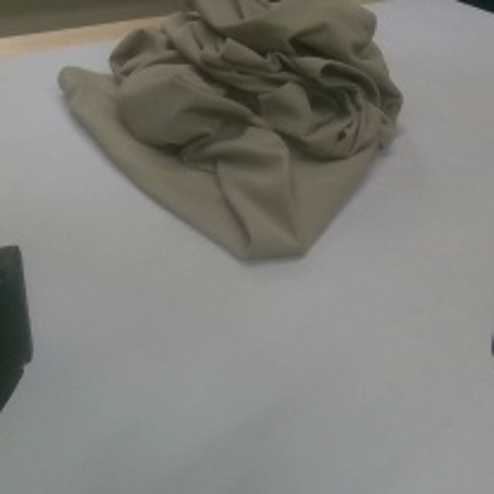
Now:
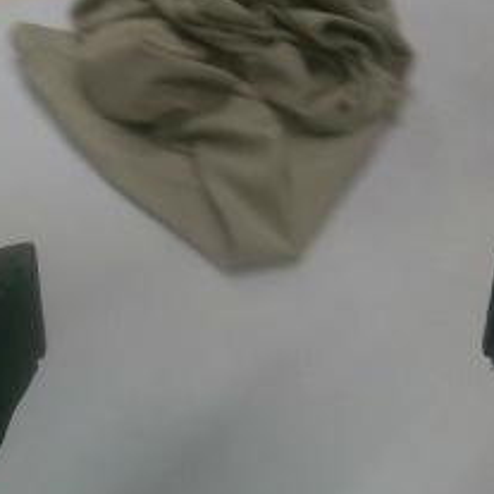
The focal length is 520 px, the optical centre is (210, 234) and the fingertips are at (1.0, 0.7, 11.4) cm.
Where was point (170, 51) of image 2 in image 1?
[196, 86]
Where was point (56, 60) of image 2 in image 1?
[97, 97]
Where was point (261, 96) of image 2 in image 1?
[271, 127]
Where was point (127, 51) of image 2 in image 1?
[162, 84]
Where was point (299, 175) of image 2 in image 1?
[304, 189]
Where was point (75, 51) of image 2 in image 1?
[113, 90]
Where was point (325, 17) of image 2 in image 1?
[326, 63]
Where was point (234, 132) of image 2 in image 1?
[249, 152]
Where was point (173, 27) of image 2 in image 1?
[197, 70]
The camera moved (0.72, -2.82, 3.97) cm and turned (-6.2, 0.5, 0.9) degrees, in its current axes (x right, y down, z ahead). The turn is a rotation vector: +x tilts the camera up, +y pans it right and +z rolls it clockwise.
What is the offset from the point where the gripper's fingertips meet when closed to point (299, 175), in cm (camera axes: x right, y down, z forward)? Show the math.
Match in image 1: (304, 189)
Lens distortion: small
Without the rotation = (304, 189) rotated by (6.2, -0.5, -0.9) degrees = (300, 130)
Shift in y = 130 - 175 = -45 px
Pixels from centre = 130 - 234 = -104 px
Depth = (focal length × move down - pixels from centre × move ahead) / shift = (520 × (-2.82) - (-104) × 3.97) / (-45) = (-1466.4 - (-412.88)) / (-45) = -1053.52 / (-45) = 23.4 cm
Right of the camera = (x - centre x) × depth / focal length = (299 - 210) × 23.4 / 520 = 4.0 cm
Down from the camera = (y - centre y) × depth / focal length = (175 - 234) × 23.4 / 520 = -2.7 cm
Offset = (right, down, depth) - fingertips = (4.0, -2.7, 23.4) - (1.0, 0.7, 11.4) = (3.0, -3.4, 12.0) cm
Between the fingers? no
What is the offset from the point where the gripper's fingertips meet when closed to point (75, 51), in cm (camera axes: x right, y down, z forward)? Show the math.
Match in image 1: (113, 90)
Lens distortion: small
Without the rotation = (113, 90) rotated by (6.2, -0.5, -0.9) degrees = (102, 29)
Shift in x = 102 - 75 = 27 px
Pixels from centre = 102 - 210 = -108 px
Depth = (focal length × move right - pixels from centre × move ahead) / shift = (520 × 0.72 - (-108) × 3.97) / 27 = (374.4 - (-428.76)) / 27 = 803.16 / 27 = 29.7 cm
Right of the camera = (x - centre x) × depth / focal length = (75 - 210) × 29.7 / 520 = -7.7 cm
Down from the camera = (y - centre y) × depth / focal length = (51 - 234) × 29.7 / 520 = -10.5 cm
Offset = (right, down, depth) - fingertips = (-7.7, -10.5, 29.7) - (1.0, 0.7, 11.4) = (-8.7, -11.2, 18.3) cm
Between the fingers? no
